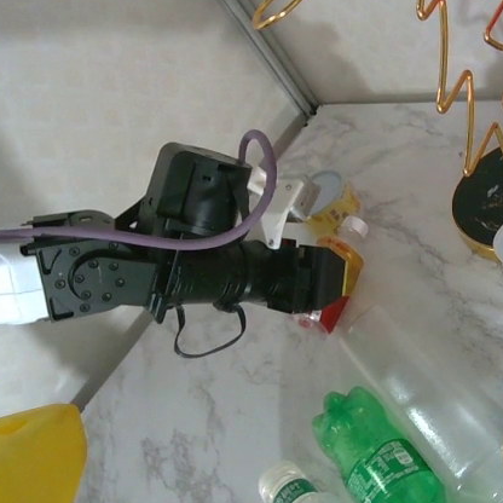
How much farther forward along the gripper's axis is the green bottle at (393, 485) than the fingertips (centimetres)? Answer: 16 centimetres.
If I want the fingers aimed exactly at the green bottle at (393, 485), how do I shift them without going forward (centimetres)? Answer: Right: 7 centimetres; down: 21 centimetres.
